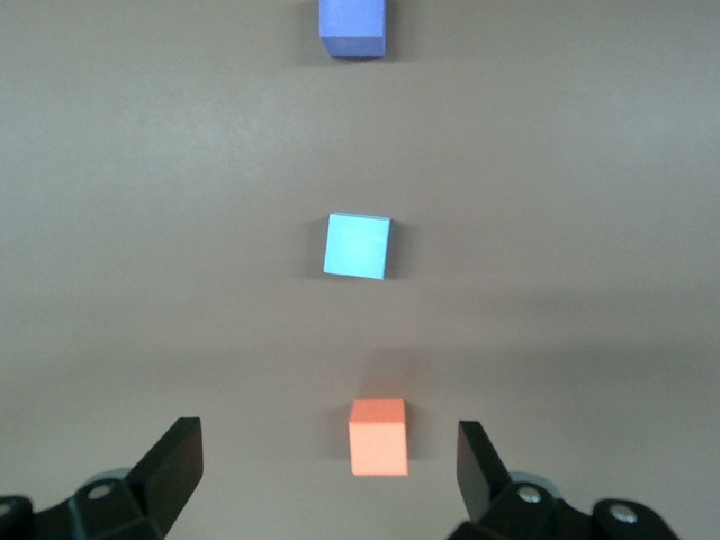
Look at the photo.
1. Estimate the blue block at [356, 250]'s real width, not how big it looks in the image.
0.061 metres wide.
